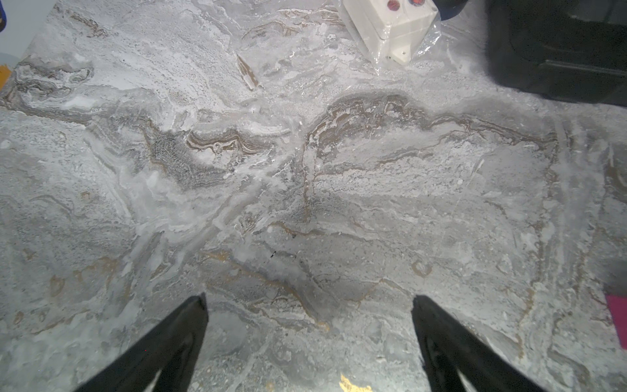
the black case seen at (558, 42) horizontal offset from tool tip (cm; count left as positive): -18
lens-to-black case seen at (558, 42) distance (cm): 16
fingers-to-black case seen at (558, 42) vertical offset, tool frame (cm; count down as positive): -10
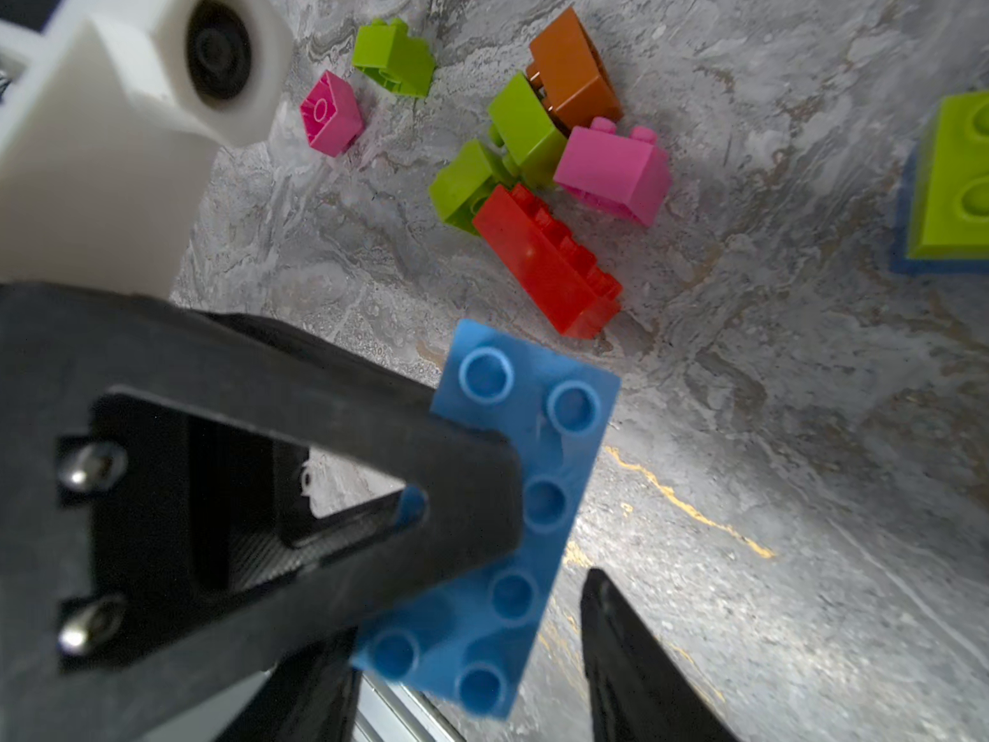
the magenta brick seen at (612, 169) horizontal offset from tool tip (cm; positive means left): -5
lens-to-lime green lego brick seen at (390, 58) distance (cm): 22
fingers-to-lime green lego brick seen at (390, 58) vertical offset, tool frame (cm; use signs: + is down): -11
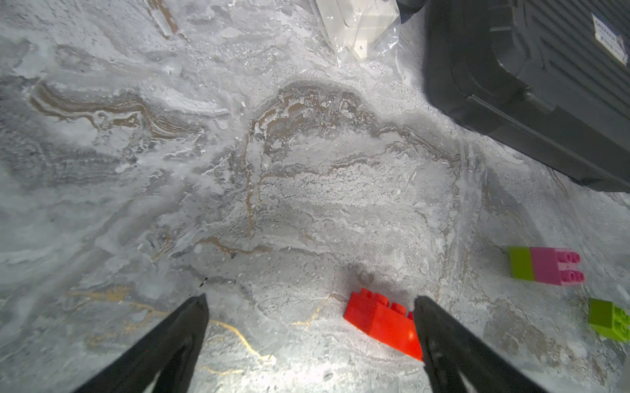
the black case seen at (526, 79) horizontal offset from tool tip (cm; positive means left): -18
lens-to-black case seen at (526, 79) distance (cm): 18
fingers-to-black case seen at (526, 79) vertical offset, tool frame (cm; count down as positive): -8
